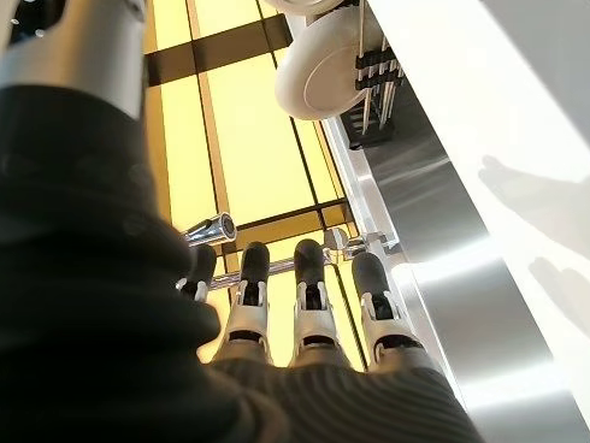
Q1. Determine whether the point at (584,28) or the point at (529,352) is closer to the camera.
1: the point at (529,352)
2: the point at (584,28)
A1. 2

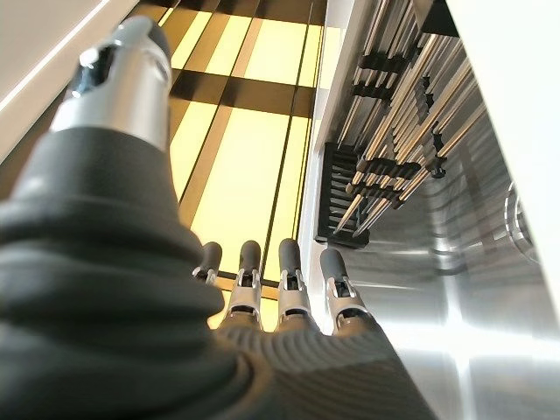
Q2. Determine whether the point at (370,303) or the point at (51,61) is closer to the camera.
1: the point at (370,303)
2: the point at (51,61)
A2. 1

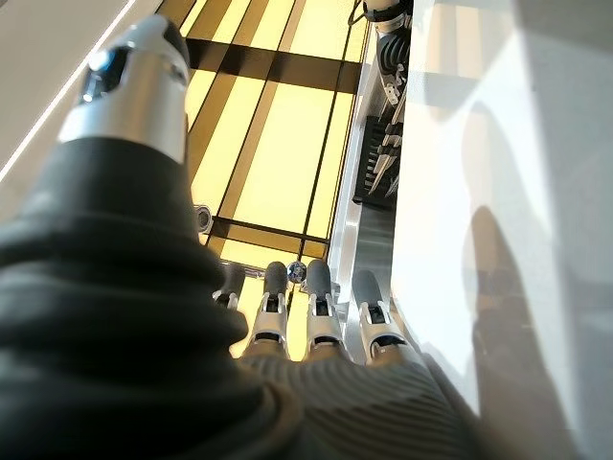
Q3. Determine whether the point at (317,115) or the point at (381,119) is closer to the camera.
1: the point at (317,115)
2: the point at (381,119)
A3. 2

